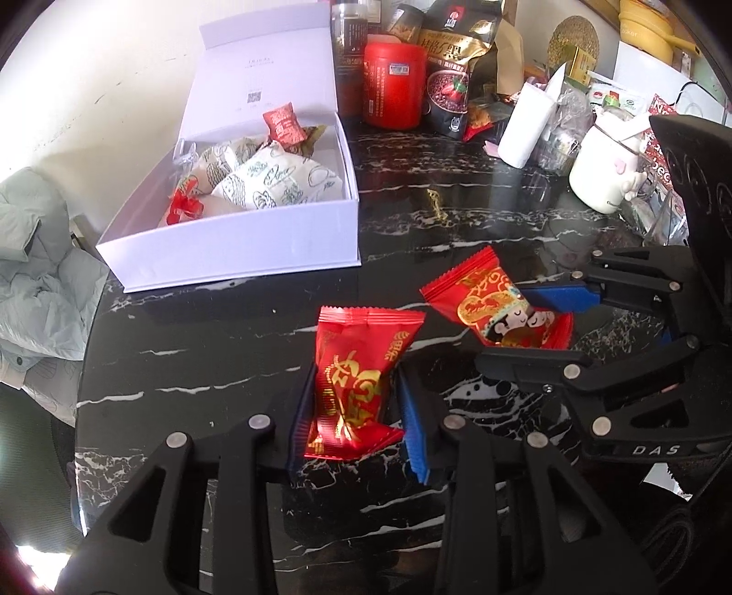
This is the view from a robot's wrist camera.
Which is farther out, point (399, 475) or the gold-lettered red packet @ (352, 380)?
point (399, 475)

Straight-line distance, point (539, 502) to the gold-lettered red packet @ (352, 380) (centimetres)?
approximately 7.4 centimeters

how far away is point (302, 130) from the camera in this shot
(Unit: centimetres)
approximately 26.6 centimeters

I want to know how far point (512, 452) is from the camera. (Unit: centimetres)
approximately 6.3 centimeters

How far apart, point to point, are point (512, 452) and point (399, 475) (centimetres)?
approximately 8.4 centimeters

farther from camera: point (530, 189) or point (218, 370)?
point (530, 189)

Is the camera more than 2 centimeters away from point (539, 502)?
yes

